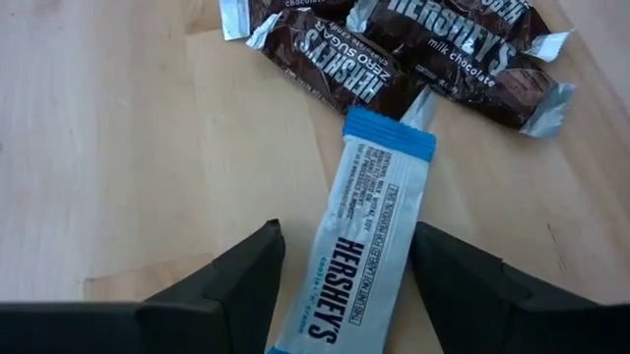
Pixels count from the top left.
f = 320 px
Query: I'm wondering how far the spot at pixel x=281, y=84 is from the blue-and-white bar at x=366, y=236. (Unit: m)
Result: About 0.068 m, straight-line.
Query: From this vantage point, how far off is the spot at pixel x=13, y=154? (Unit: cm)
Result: Estimated at 11.6 cm.
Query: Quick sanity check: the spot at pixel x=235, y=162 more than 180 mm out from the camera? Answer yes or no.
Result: no
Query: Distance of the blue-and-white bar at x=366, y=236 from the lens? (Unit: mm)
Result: Depth: 101 mm.
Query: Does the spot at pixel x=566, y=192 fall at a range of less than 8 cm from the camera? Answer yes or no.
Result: no
